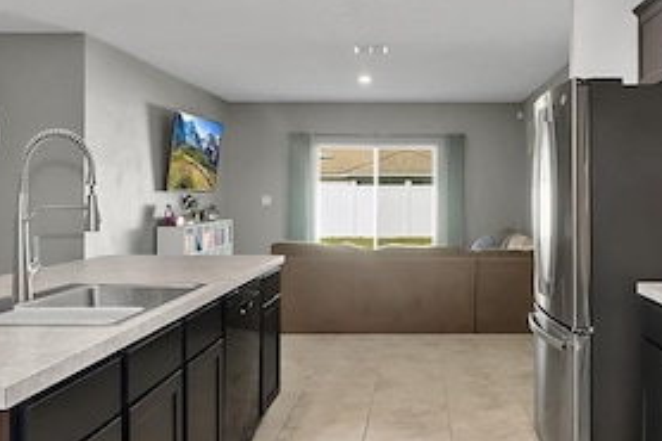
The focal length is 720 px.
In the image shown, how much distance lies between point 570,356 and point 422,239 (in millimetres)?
7010

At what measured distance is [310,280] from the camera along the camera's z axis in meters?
6.47

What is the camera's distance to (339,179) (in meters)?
10.1

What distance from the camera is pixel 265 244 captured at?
10134 mm

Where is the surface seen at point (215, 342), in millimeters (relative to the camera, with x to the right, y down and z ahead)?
(-441, 481, 2977)

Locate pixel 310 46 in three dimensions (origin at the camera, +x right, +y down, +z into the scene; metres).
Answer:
(-0.15, -1.50, 6.29)

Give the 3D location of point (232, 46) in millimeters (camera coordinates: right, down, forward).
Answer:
(-817, -1504, 6396)

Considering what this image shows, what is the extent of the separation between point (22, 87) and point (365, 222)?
16.6 ft

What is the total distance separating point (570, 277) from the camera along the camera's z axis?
9.86 ft

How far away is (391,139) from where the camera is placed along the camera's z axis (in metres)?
9.83

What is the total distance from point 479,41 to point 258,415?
11.7ft

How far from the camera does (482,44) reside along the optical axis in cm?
596

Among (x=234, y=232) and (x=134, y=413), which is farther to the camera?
(x=234, y=232)

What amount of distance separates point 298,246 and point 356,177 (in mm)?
3653

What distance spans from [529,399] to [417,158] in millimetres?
5884

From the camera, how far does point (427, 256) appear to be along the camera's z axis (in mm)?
6325

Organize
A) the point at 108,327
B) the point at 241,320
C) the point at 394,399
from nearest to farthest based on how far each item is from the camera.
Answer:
the point at 108,327 → the point at 241,320 → the point at 394,399

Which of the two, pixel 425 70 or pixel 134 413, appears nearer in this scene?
pixel 134 413

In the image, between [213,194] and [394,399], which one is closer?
[394,399]

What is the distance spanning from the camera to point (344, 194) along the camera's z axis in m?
10.1

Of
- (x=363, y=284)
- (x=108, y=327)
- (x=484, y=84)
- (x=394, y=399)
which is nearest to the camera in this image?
(x=108, y=327)

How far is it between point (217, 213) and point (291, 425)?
19.0 ft

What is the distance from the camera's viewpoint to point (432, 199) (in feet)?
32.5
